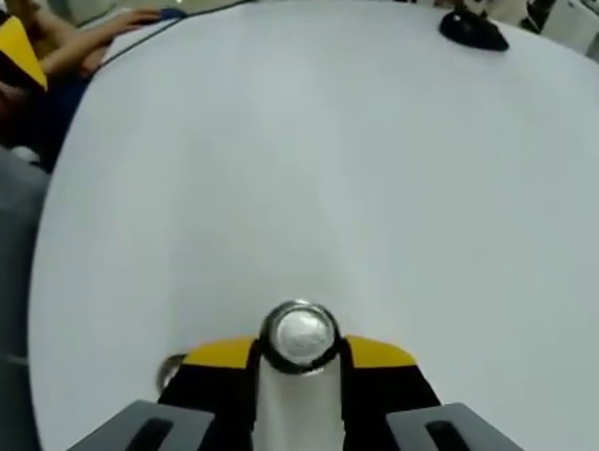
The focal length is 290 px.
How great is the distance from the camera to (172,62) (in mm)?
239

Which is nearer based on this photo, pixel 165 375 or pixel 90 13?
pixel 165 375

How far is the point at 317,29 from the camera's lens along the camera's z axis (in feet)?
0.857

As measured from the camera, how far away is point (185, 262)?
0.157 metres

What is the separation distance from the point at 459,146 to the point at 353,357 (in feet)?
0.593

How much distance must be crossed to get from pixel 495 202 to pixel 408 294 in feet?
0.325

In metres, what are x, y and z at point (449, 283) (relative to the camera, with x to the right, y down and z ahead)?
(0.087, 0.034, 0.152)

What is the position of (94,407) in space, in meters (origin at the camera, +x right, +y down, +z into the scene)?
(-0.120, 0.111, 0.116)

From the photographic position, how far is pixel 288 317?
0.268ft

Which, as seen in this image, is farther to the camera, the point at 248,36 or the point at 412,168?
the point at 248,36

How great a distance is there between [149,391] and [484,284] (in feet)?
0.662

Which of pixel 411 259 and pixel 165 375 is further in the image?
pixel 411 259

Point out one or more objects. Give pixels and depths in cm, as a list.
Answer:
- large washer [299, 335]: 7.9 cm

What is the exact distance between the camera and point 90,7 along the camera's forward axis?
6.320 ft

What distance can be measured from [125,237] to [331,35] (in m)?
0.267

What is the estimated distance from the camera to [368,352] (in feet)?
0.296

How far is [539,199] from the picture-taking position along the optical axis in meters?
0.176

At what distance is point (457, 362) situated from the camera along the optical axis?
0.132 meters
